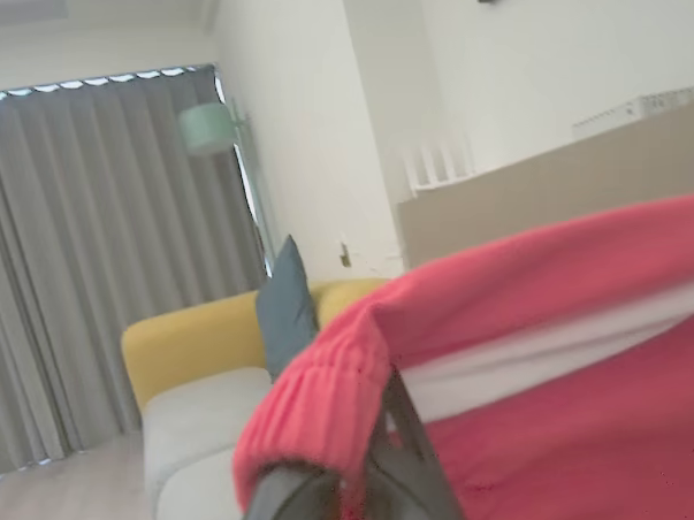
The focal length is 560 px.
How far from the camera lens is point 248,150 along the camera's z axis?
3.46m

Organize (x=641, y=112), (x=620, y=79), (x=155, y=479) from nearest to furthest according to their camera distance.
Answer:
1. (x=641, y=112)
2. (x=620, y=79)
3. (x=155, y=479)

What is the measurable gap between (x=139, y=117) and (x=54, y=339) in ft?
4.65

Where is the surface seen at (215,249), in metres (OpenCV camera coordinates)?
(-0.828, -0.063, 3.602)

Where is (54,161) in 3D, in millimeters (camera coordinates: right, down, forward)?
(-1683, -562, 3312)

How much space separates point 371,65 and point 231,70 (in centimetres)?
173.6

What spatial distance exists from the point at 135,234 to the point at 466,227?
2.50m

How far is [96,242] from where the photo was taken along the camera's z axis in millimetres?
3347

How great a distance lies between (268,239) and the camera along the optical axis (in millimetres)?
3483

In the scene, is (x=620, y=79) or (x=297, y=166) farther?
(x=297, y=166)

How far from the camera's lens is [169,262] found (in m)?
3.49

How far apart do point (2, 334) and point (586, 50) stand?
10.360 feet

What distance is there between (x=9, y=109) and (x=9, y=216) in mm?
606

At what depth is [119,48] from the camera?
3446 mm

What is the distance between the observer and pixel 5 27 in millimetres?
3151

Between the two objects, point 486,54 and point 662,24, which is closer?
point 662,24

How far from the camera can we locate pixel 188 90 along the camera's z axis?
3.63 m

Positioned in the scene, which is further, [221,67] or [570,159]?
[221,67]

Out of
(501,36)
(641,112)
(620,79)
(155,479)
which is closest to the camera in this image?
(641,112)

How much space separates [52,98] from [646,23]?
10.441 ft

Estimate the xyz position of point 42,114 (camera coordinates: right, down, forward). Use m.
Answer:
(-1.746, -0.829, 3.317)

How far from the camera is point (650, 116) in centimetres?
93.9

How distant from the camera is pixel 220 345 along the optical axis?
2.63 m
